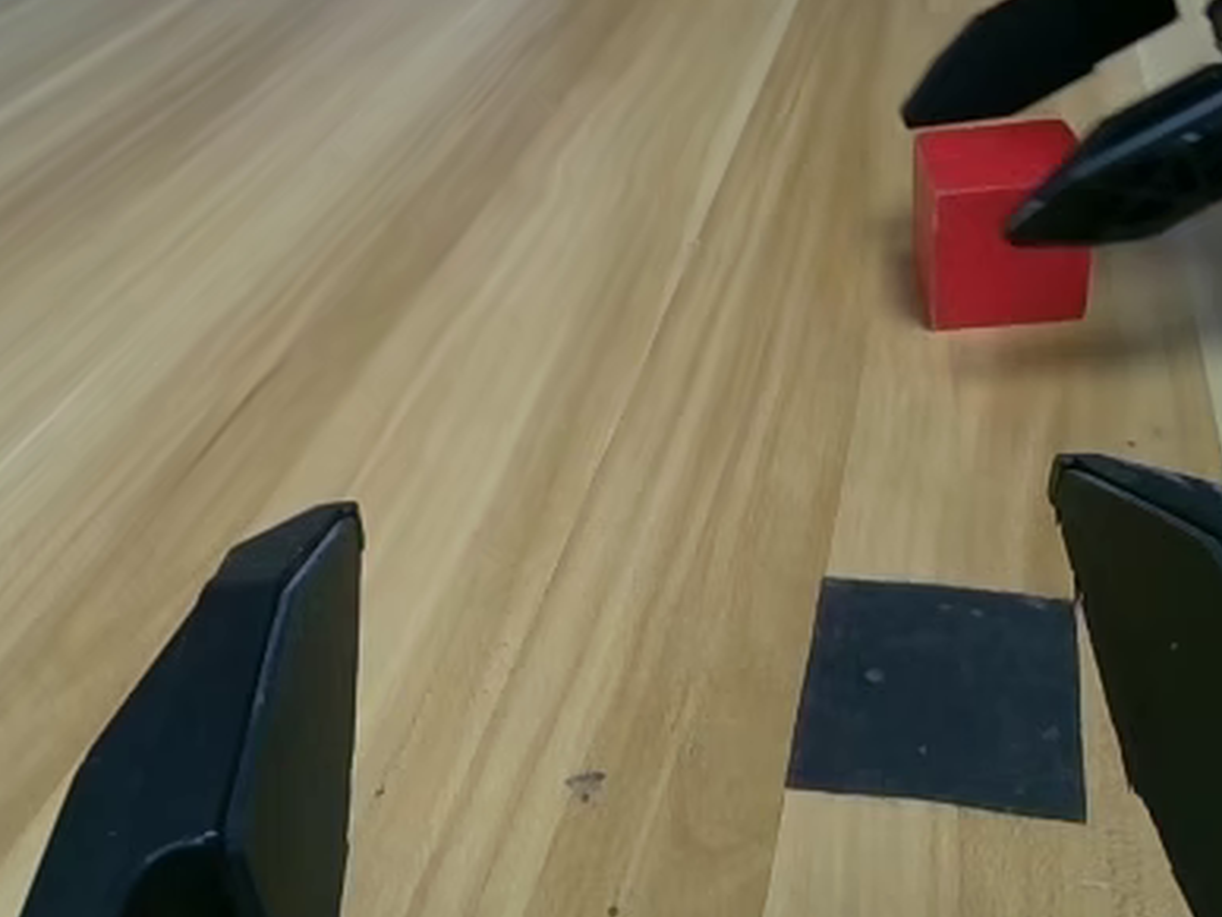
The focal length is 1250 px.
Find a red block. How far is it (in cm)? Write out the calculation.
Location: (974, 168)
Endpoints: (991, 124), (1007, 321)
Size in the image = √((1007 − 991)² + (321 − 124)²) = 198 px
Actual size ≈ 5.1 cm
Depth = focal length × actual size ÷ size in the image = 1250 × 5.1 ÷ 198 = 32.2 cm
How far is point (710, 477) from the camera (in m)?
0.29
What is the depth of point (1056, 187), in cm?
27.8
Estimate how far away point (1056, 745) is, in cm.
21.6
